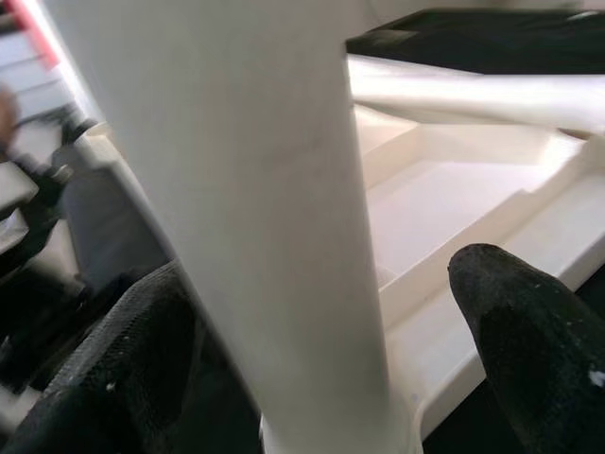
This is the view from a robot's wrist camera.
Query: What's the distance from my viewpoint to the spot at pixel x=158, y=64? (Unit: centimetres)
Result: about 5 centimetres
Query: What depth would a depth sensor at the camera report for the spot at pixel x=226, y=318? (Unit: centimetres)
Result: about 7 centimetres
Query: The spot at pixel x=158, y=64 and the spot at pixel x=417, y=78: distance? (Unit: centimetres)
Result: about 35 centimetres
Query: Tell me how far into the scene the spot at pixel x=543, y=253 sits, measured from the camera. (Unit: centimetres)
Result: about 20 centimetres
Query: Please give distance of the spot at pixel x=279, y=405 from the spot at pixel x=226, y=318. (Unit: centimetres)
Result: about 3 centimetres
